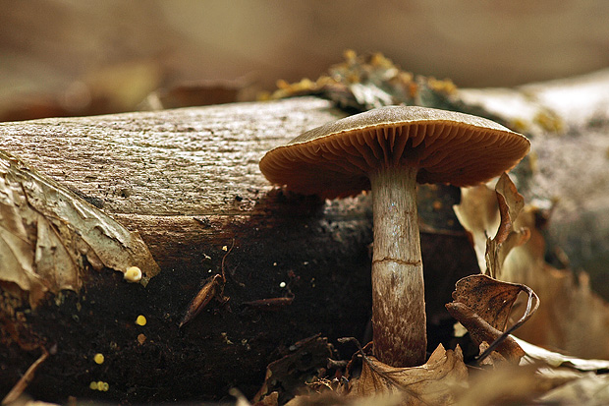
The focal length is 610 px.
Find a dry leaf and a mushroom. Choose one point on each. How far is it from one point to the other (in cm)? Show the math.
Dry leaf: at (491, 219), depth ≈ 16.3 cm
Mushroom: at (394, 195), depth ≈ 14.6 cm
Gap in the image plane ≈ 2.9 cm
Depth gap = 16.3 - 14.6 = 1.7 cm
Distance = √(gap in the image plane² + depth gap²) = √(2.9² + 1.7²) = 3.4 cm
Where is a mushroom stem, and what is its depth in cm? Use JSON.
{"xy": [397, 270], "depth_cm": 14.2}
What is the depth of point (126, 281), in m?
0.131
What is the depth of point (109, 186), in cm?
14.0
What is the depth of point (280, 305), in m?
0.143
